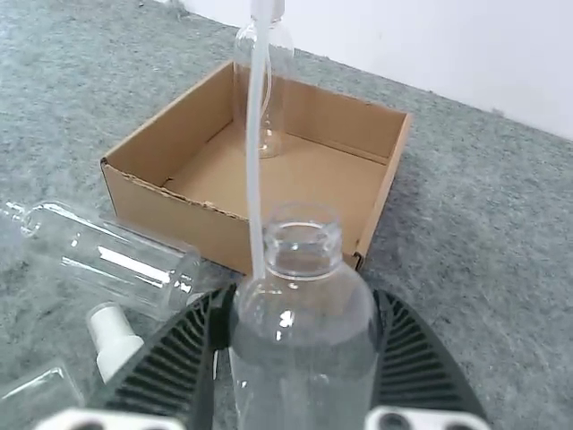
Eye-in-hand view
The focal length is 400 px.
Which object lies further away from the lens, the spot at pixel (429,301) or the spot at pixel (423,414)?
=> the spot at pixel (429,301)
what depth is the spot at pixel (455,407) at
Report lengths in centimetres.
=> 8.0cm
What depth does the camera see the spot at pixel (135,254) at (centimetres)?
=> 22.9cm
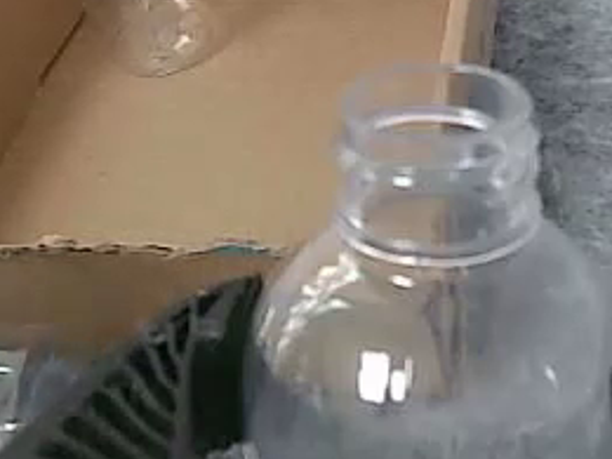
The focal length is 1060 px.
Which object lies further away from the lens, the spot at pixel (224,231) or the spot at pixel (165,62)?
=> the spot at pixel (165,62)
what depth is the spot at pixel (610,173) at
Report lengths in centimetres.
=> 28.3cm
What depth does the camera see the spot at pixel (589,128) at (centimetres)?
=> 29.5cm
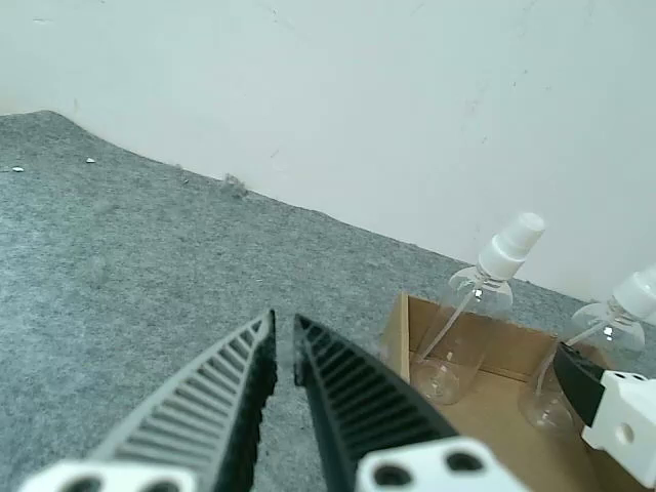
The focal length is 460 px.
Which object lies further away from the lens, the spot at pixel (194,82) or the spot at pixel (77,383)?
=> the spot at pixel (194,82)
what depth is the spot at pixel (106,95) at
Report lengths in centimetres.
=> 55.4cm
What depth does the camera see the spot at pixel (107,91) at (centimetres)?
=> 55.0cm
